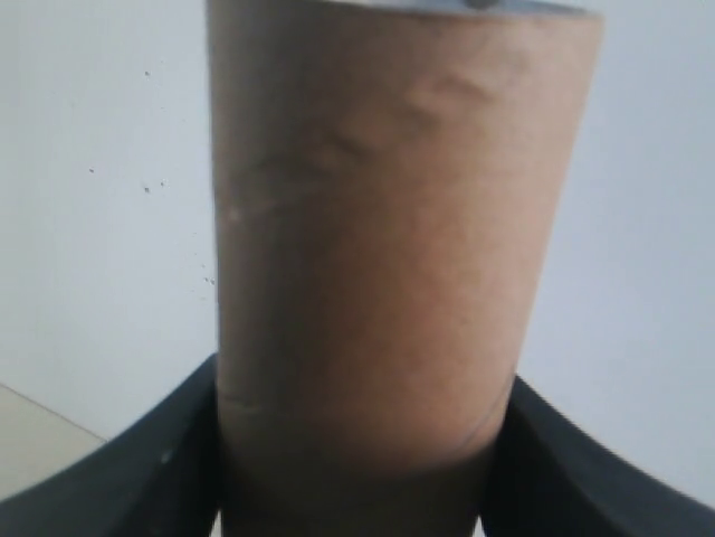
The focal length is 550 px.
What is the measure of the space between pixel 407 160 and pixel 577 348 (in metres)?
0.483

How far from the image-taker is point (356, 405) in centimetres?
7.3

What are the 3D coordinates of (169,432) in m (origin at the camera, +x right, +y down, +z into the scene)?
(-0.028, 0.028, 0.083)

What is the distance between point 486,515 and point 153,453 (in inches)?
2.38

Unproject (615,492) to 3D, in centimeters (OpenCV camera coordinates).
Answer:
(3.2, 3.1, 6.9)

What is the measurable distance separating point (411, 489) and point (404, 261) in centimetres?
3.9

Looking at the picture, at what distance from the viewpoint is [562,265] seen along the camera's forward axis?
47.8 cm

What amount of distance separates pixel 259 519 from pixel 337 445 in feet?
0.081

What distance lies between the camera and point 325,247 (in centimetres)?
6.5

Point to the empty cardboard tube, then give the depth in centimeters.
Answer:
(392, 245), 6.4 centimeters

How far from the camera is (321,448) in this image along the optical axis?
0.077 meters

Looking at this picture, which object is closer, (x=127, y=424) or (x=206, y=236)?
(x=206, y=236)

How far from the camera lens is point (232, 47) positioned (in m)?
0.062

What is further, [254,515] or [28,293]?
[28,293]

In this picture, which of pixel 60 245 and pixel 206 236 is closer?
pixel 206 236

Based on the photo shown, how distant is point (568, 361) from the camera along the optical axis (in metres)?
0.499

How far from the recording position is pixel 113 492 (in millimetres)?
67

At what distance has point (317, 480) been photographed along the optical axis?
0.080m
